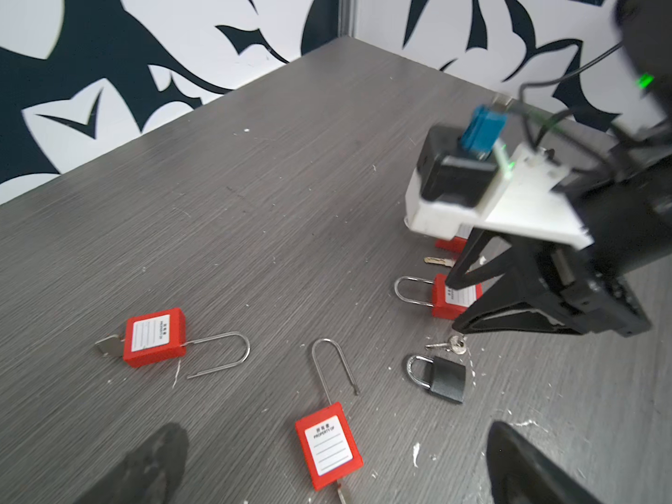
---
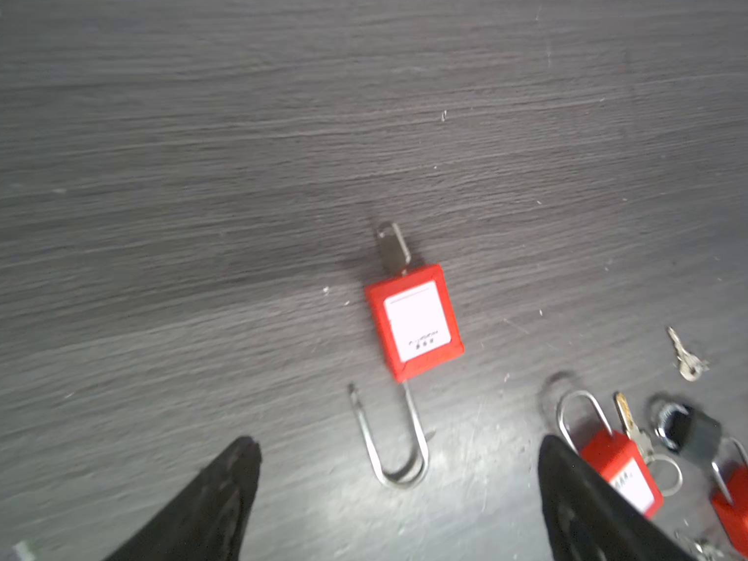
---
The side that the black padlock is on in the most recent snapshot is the right.
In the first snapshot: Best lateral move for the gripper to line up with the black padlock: right.
